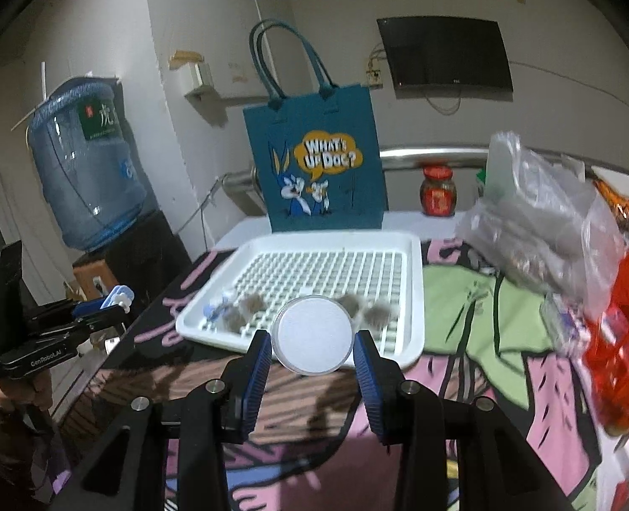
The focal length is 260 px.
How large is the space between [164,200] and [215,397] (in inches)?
27.63

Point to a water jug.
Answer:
(86, 169)

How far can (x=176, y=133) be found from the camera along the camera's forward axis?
0.507 metres

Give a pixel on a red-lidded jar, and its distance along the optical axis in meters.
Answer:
(436, 190), 0.480 meters

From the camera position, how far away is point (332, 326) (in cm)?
12.2

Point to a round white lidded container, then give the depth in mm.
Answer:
(313, 339), 119 mm

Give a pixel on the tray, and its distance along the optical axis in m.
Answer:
(414, 283), 0.296 m

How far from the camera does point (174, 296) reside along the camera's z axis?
0.442 meters

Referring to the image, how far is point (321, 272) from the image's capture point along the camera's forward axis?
1.309 feet

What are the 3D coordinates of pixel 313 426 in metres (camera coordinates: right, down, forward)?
(0.000, 0.158, 0.203)

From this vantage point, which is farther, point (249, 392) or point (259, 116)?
point (259, 116)

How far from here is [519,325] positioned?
0.229m

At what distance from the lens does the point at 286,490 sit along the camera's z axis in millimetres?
148

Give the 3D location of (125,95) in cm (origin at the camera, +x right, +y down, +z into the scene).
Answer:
(-50.5, -44.5, 45.9)

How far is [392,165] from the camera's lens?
54.3cm

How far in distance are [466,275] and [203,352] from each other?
387mm

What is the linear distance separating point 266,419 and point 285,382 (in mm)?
48

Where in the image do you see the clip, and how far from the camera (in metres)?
[117, 297], 0.196 metres

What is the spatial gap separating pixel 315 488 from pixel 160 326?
351mm

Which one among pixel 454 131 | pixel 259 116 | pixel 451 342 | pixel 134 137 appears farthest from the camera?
pixel 454 131

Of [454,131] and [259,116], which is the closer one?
[259,116]

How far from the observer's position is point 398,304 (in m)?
0.305
